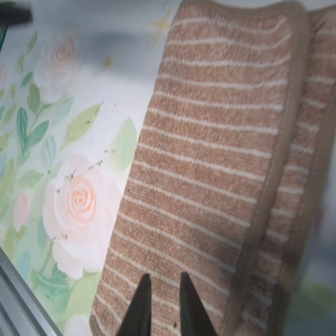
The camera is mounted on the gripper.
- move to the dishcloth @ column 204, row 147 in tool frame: 0.03 meters right; 0.04 meters up; 0.08 meters forward
